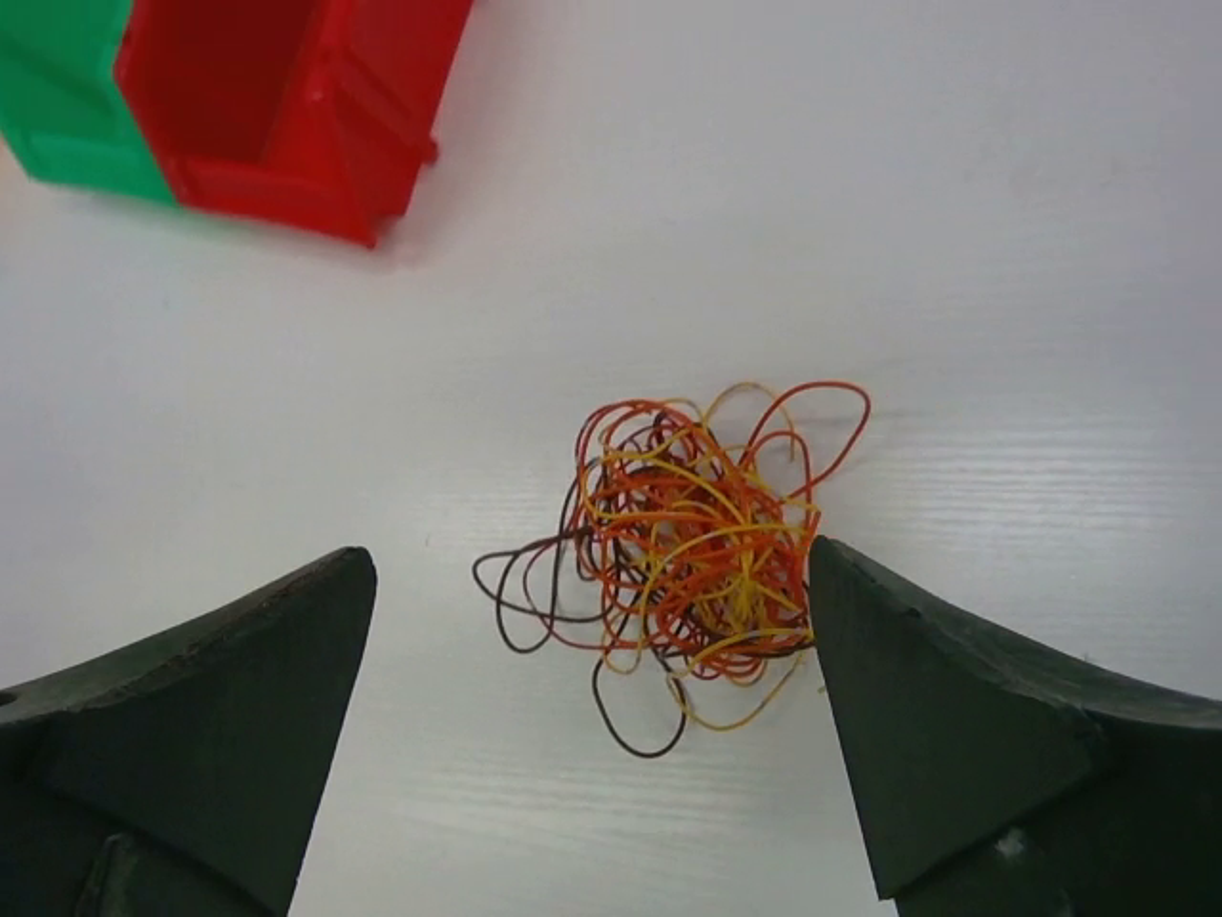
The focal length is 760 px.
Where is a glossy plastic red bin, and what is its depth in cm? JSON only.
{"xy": [281, 109], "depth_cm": 38.1}
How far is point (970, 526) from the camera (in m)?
0.260
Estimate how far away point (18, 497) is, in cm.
43.3
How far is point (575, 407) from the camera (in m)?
0.318
